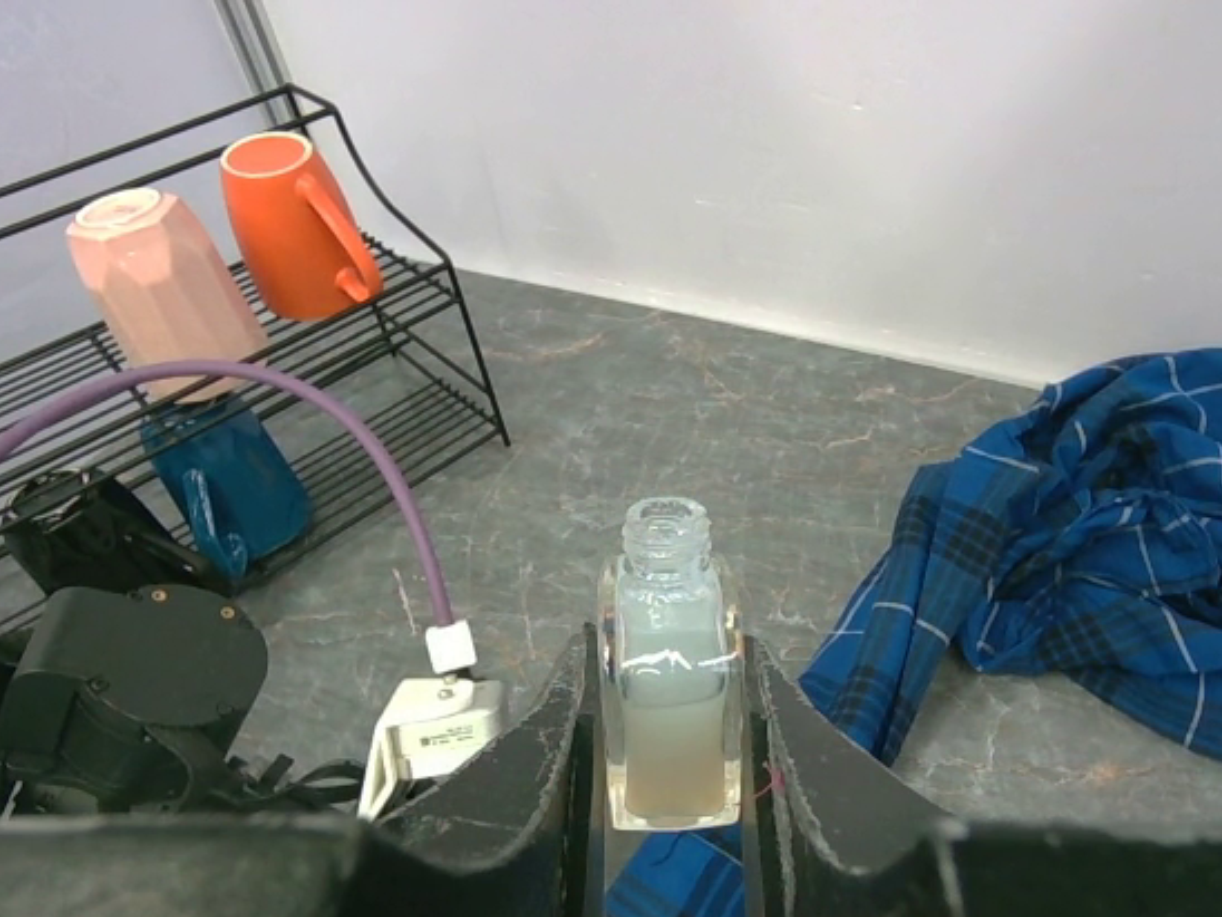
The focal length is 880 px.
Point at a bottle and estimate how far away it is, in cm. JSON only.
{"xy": [667, 612], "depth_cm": 12.9}
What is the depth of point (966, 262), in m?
0.71
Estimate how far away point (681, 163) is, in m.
0.76
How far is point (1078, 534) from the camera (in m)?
0.52
